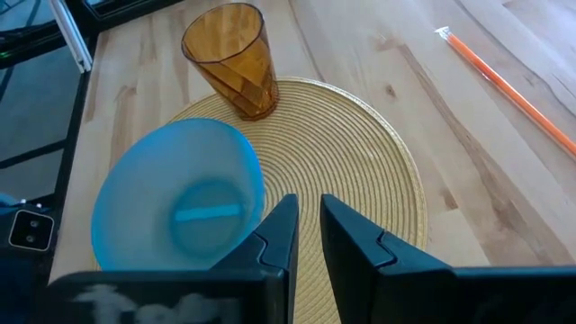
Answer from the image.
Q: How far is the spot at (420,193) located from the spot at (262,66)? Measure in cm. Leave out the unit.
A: 20.3
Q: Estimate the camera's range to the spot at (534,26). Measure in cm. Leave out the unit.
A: 34.6
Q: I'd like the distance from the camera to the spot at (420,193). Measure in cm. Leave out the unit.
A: 28.2
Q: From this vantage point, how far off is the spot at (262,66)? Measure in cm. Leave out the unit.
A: 30.6
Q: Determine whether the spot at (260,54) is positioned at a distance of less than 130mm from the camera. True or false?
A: false
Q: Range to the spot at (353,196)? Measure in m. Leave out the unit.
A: 0.297
